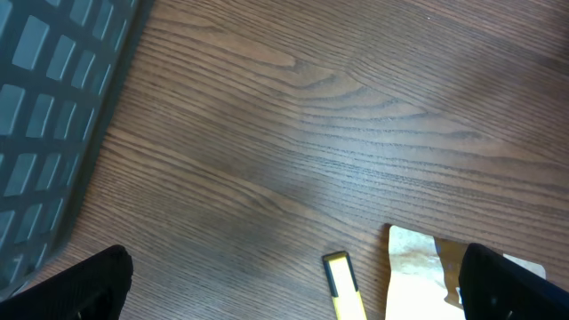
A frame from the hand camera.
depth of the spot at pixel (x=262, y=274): 0.27 m
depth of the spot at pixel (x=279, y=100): 0.27 m
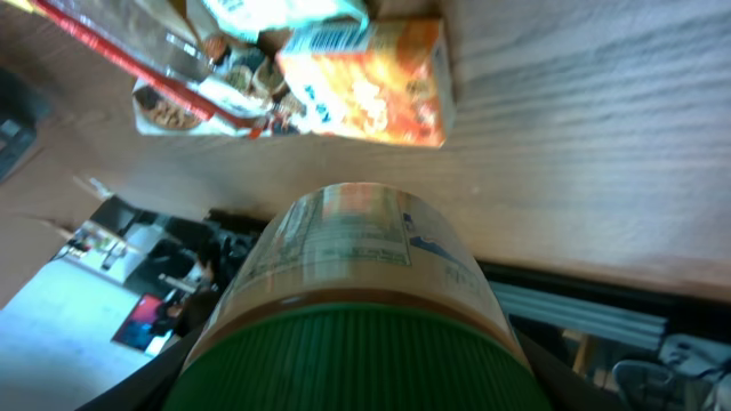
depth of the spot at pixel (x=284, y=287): 0.07 m
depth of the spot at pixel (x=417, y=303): 0.07 m
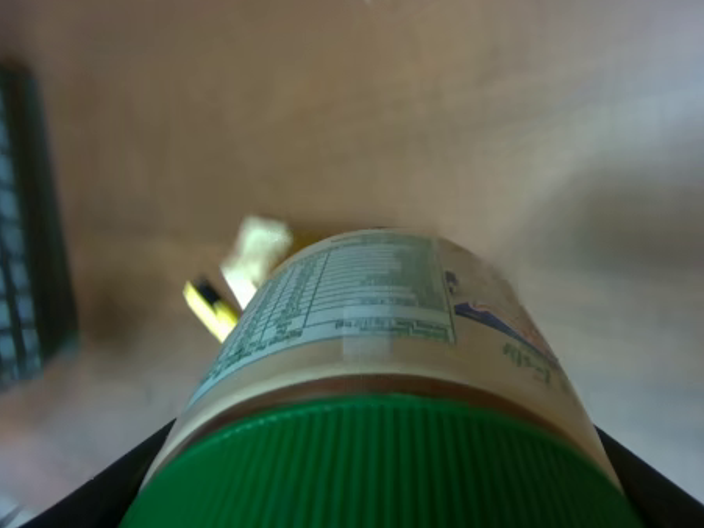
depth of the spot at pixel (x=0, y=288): 0.53 m
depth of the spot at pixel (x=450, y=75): 0.30 m
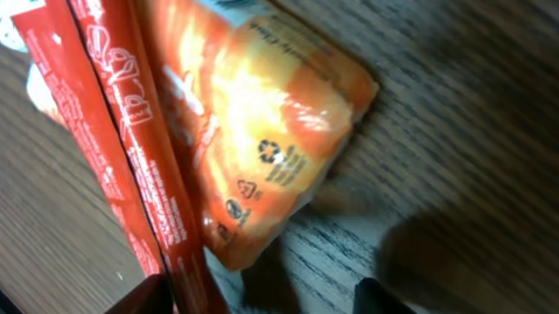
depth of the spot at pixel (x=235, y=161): 0.07 m
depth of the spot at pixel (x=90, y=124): 0.08 m
